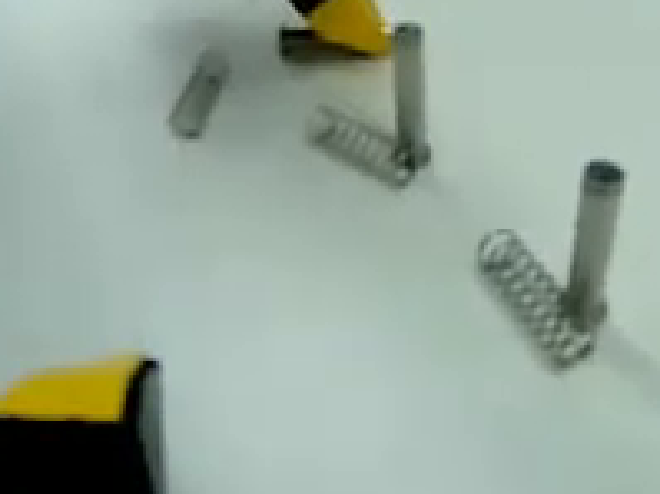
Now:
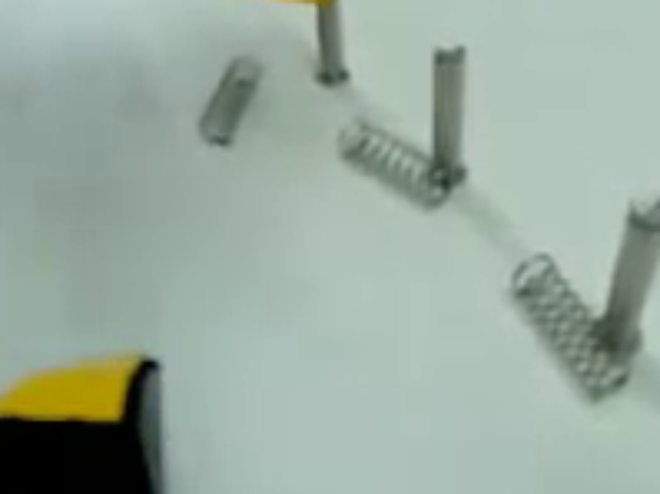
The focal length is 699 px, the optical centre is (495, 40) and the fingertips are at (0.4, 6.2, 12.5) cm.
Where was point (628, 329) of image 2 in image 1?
[592, 297]
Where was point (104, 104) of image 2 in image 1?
[79, 100]
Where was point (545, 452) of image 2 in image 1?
[517, 428]
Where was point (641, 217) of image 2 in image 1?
[594, 180]
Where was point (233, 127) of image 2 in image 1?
[203, 121]
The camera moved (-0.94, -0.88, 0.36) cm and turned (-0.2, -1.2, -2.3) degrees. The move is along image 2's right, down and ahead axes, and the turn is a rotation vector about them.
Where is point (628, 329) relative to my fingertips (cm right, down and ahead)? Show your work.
In image 1: (592, 297)
Lens distortion: too large to triangulate
Depth by eye ≈ 19.5 cm
Right of the camera ≈ 4.0 cm
Down from the camera ≈ 8.7 cm
Offset = (right, down, depth) - fingertips = (4.0, 8.7, 19.5) - (0.4, 6.2, 12.5) = (3.6, 2.5, 7.0) cm
Would the fingertips close on that exact spot? no
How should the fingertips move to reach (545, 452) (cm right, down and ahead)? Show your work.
In image 1: (517, 428)
Lens distortion: too large to triangulate
Depth by eye ≈ 16.9 cm
Right of the camera ≈ 1.4 cm
Down from the camera ≈ 11.4 cm
Offset = (right, down, depth) - fingertips = (1.4, 11.4, 16.9) - (0.4, 6.2, 12.5) = (1.0, 5.2, 4.4) cm
Would the fingertips close on that exact spot? no
